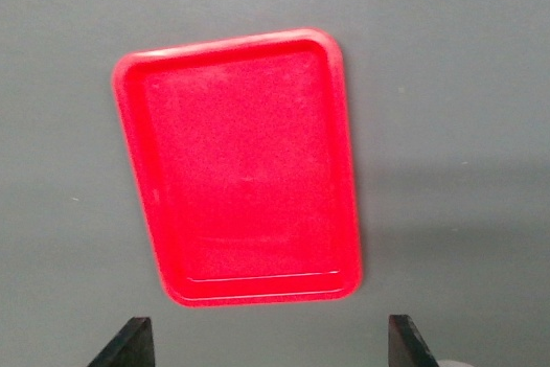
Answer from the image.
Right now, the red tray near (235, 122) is 14.5 inches from the gripper tips.
